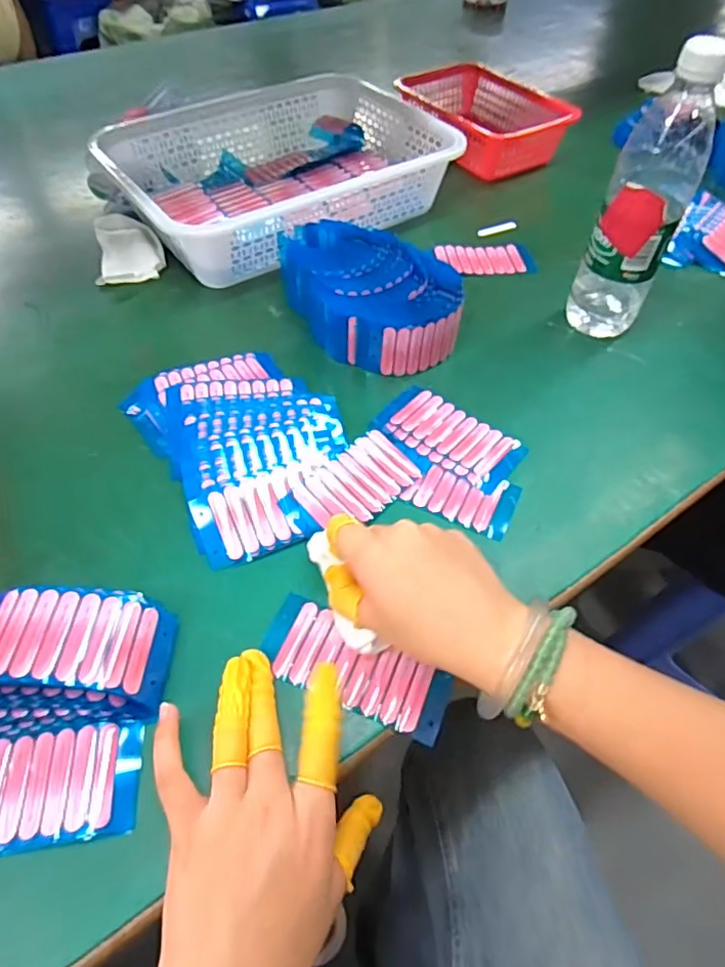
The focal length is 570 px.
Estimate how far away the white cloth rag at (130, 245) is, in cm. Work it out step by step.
Endpoints: (99, 248), (164, 249)
Real size ≈ 6.9 cm
Size in pixels = sqrt((164 - 99)^2 + (249 - 248)^2) = 65 px
Distance from the camera = focal length * real size / size in pixels = 570 * 6.9 / 65 = 60.5 cm
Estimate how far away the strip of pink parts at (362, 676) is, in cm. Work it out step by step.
Endpoints: (268, 628), (445, 709)
Real size ≈ 11.9 cm
Size in pixels = sqrt((445 - 268)^2 + (709 - 628)^2) = 195 px
Distance from the camera = focal length * real size / size in pixels = 570 * 11.9 / 195 = 34.8 cm
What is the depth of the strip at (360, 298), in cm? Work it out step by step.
Endpoints: (284, 289), (464, 290)
Real size ≈ 17.2 cm
Size in pixels = sqrt((464 - 284)^2 + (290 - 289)^2) = 180 px
Distance from the camera = focal length * real size / size in pixels = 570 * 17.2 / 180 = 54.5 cm
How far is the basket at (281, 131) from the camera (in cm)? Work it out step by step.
Endpoints: (137, 217), (462, 133)
Real size ≈ 39.0 cm
Size in pixels = sqrt((462 - 137)^2 + (217 - 133)^2) = 336 px
Distance from the camera = focal length * real size / size in pixels = 570 * 39.0 / 336 = 66.2 cm
